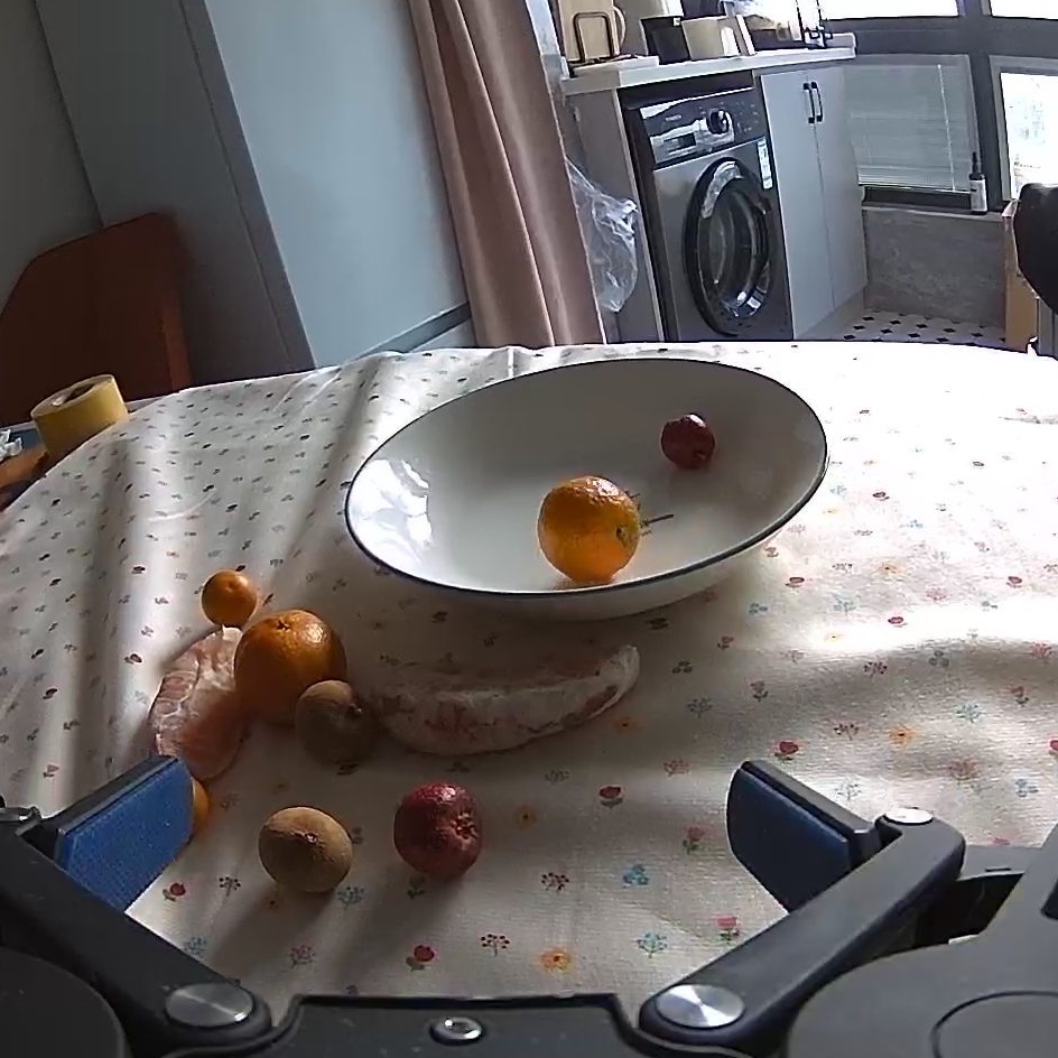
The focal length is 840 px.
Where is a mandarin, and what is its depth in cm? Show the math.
Location: (587, 528)
Endpoints: (550, 490), (626, 566)
Span in pixels = sqrt((626 - 550)**2 + (566 - 490)**2) = 107 px
True span ~ 4.1 cm
Distance = focal length * true span / span in pixels = 840 * 4.1 / 107 = 32.2 cm
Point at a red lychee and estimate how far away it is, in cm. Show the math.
Location: (436, 827)
Endpoints: (393, 841), (479, 824)
Span in pixels = sqrt((479 - 393)**2 + (841 - 824)**2) = 88 px
True span ~ 2.4 cm
Distance = focal length * true span / span in pixels = 840 * 2.4 / 88 = 22.9 cm
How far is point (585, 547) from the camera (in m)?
0.31
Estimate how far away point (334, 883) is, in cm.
22.6
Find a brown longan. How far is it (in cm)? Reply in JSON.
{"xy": [306, 846], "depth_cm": 22.2}
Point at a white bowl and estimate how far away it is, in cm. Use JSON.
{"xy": [433, 486], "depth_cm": 39.2}
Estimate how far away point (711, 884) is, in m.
0.20
